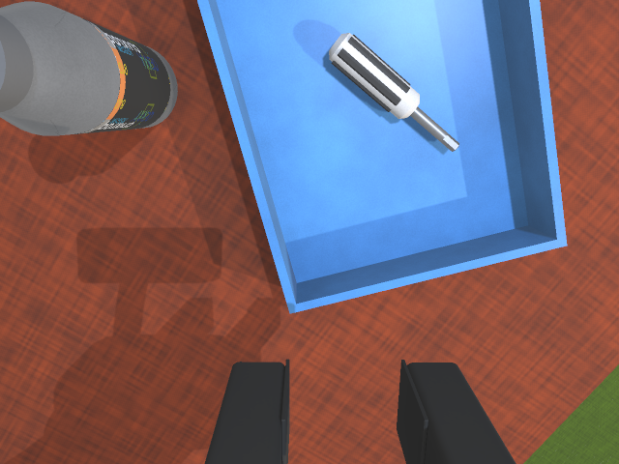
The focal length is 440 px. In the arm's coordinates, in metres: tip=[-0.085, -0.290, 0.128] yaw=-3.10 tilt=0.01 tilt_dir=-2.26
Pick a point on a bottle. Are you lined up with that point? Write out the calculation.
Bottle: at (77, 74)
Where the gripper would land: (318, 223)
Error right in the picture ~ -0.088 m
Error up in the picture ~ 0.079 m
Picture right, in the arm's axes = (cos(yaw), sin(yaw)) = (cos(-3.10), sin(-3.10)) = (-0.999, -0.042)
Picture up, in the arm's axes = (-sin(yaw), cos(yaw)) = (0.042, -0.999)
Move = error right * picture right + error up * picture up = -0.088 * (-0.999, -0.042) + 0.079 * (0.042, -0.999) = (0.091, -0.075) m
Target = tip + move = (-0.085, -0.290) + (0.091, -0.075) = (0.006, -0.365) m
Length of the move = sqrt(0.091**2 + (-0.075)**2) = 0.118 m
Lined up (within 0.02 m)? 0.118 >= 0.02, so no
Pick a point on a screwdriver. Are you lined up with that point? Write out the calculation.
Screwdriver: at (383, 84)
Where the gripper would land: (318, 223)
Error right in the picture ~ 0.033 m
Error up in the picture ~ 0.082 m
Picture right, in the arm's axes = (cos(yaw), sin(yaw)) = (cos(-3.10), sin(-3.10)) = (-0.999, -0.042)
Picture up, in the arm's axes = (-sin(yaw), cos(yaw)) = (0.042, -0.999)
Move = error right * picture right + error up * picture up = 0.033 * (-0.999, -0.042) + 0.082 * (0.042, -0.999) = (-0.030, -0.083) m
Target = tip + move = (-0.085, -0.290) + (-0.030, -0.083) = (-0.115, -0.373) m
Length of the move = sqrt((-0.030)**2 + (-0.083)**2) = 0.088 m
Lined up (within 0.02 m)? 0.088 >= 0.02, so no
